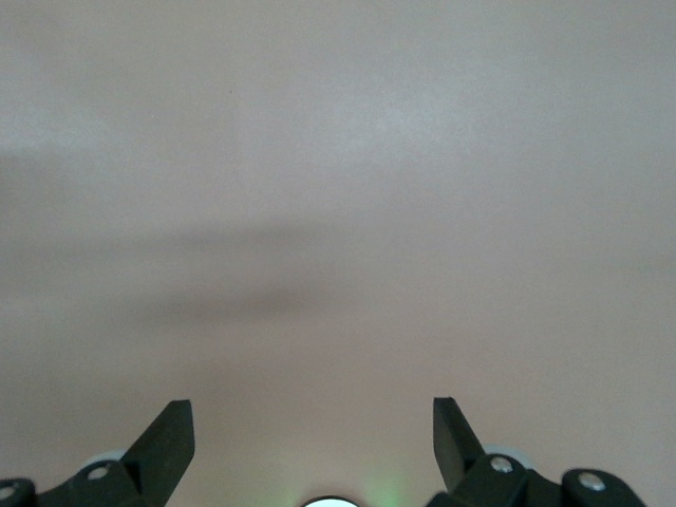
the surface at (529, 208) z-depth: 61.0 cm.
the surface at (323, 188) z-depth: 60.3 cm.
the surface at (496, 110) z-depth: 58.0 cm.
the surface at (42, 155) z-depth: 58.4 cm.
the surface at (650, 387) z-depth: 67.7 cm.
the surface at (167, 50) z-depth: 55.8 cm.
